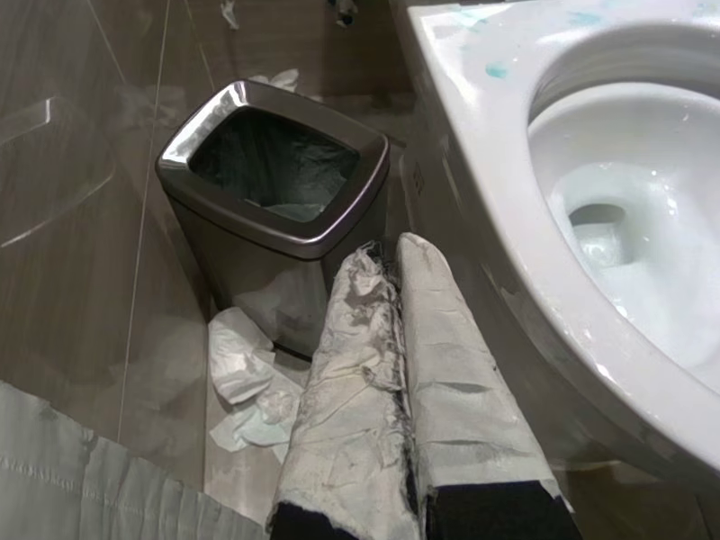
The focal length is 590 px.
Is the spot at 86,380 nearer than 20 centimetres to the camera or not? No
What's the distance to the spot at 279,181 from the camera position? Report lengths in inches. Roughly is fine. Approx. 31 inches
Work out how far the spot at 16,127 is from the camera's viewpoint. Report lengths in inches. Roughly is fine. Approx. 16 inches
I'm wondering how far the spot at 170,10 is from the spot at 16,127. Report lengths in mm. Approx. 554 millimetres
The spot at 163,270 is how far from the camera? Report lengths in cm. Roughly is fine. Approx. 71 centimetres
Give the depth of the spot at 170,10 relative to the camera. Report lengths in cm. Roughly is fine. Approx. 88 centimetres
